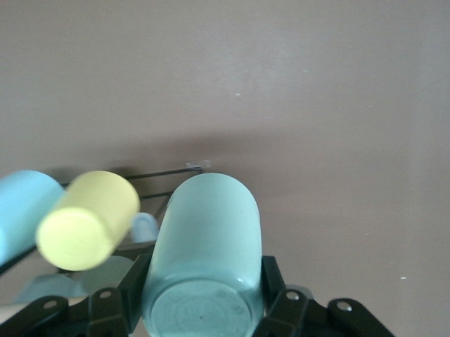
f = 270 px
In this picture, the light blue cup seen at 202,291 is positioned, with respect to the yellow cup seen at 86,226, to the right.
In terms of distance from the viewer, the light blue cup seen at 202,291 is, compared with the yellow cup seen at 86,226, closer.
